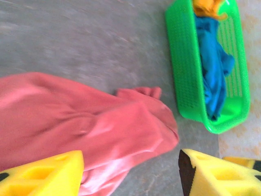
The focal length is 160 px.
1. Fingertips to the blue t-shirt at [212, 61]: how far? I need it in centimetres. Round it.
33 centimetres.
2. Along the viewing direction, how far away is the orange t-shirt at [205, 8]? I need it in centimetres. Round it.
38 centimetres.
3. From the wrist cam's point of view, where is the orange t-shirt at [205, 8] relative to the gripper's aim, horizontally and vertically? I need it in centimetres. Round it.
Right by 18 centimetres; up by 10 centimetres.
